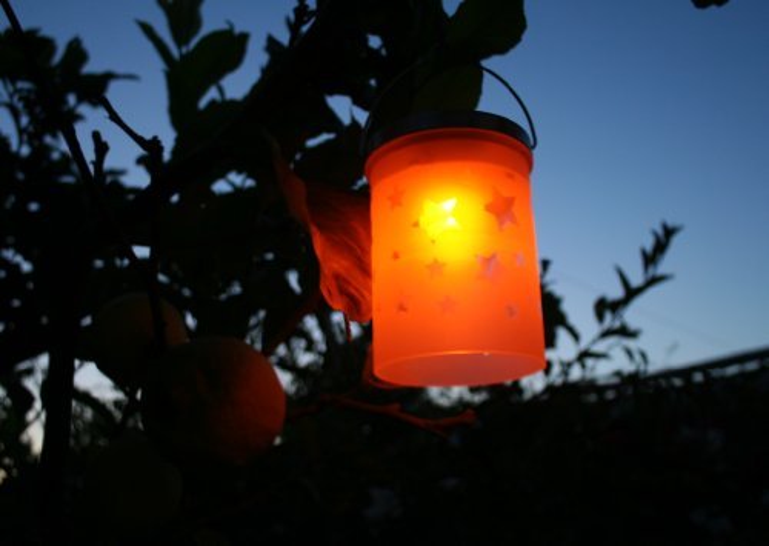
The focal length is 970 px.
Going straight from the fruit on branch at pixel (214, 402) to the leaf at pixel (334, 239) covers ten centimetres.
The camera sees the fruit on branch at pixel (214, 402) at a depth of forty-five centimetres.
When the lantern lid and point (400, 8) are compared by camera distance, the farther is point (400, 8).
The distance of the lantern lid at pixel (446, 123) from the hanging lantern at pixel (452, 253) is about seven centimetres.
